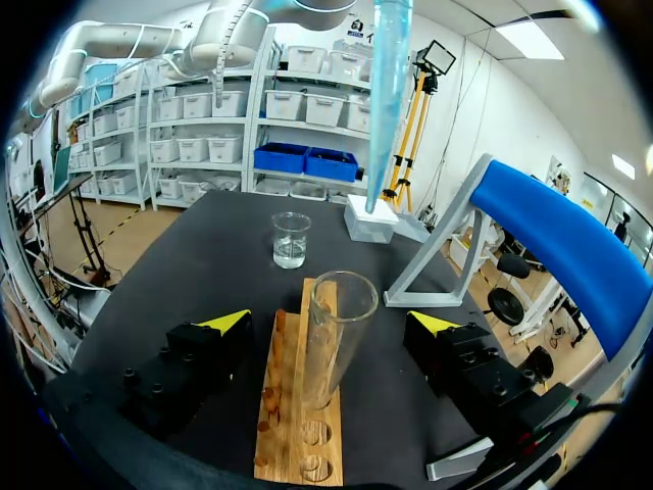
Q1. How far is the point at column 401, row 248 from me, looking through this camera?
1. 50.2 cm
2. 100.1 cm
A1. 1. 50.2 cm

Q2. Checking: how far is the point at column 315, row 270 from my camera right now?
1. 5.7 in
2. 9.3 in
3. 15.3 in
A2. 3. 15.3 in

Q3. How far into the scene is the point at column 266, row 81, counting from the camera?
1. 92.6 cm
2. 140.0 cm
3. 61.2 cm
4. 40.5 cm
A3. 2. 140.0 cm

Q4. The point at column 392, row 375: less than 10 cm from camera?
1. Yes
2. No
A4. 2. No

